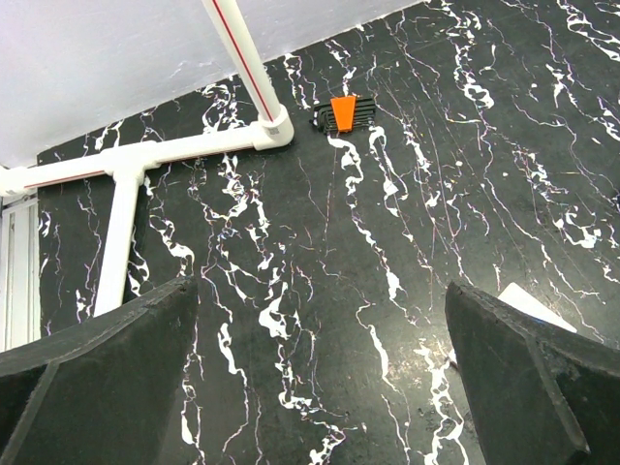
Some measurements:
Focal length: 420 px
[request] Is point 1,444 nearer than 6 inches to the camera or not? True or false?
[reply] true
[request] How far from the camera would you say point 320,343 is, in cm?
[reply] around 40.4 centimeters
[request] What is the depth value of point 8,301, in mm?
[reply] around 534 millimeters
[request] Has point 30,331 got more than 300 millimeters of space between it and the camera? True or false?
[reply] true
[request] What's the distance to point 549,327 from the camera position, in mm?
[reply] around 95 millimeters
